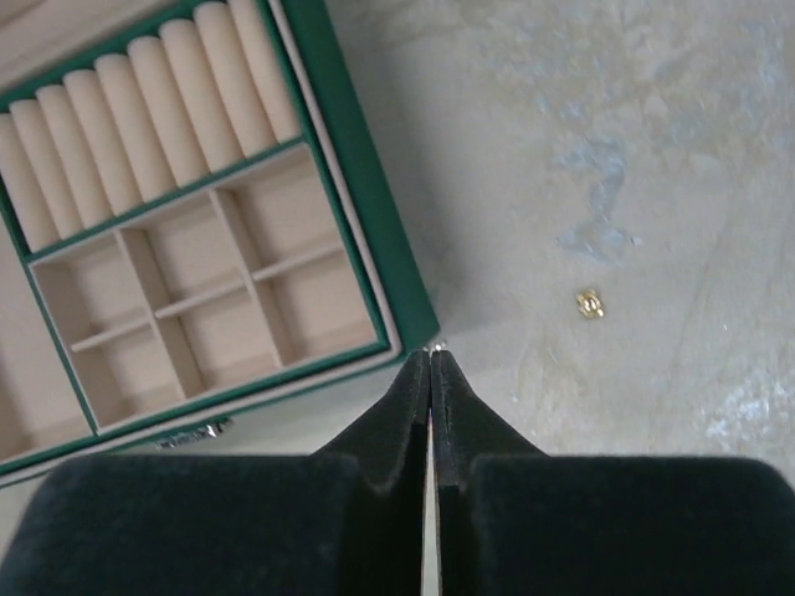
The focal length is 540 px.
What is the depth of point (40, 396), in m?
0.267
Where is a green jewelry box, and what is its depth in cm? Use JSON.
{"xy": [124, 317], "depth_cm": 25.0}
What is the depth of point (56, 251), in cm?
23.5
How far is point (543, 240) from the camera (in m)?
0.254
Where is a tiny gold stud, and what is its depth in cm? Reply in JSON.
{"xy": [589, 301], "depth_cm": 25.4}
